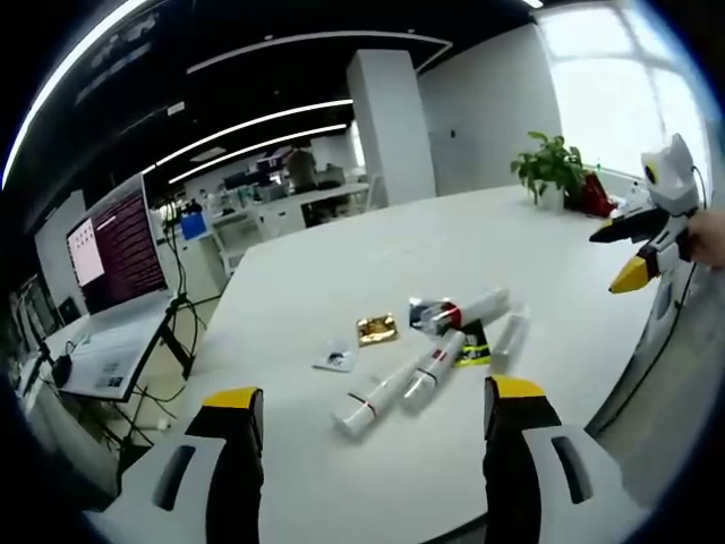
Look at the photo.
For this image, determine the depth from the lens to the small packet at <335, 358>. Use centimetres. Estimated at 34.6 cm.
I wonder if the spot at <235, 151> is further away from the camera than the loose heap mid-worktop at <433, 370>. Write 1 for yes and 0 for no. 1
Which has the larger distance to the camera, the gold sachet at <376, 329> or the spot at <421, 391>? The gold sachet at <376, 329> is deeper.
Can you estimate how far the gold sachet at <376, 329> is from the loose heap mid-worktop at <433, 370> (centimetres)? Best guess: 14.8 cm.
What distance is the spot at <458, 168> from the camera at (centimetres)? Its depth is about 324.4 cm.
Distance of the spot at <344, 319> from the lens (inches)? The spot at <344, 319> sits about 17.1 in away.
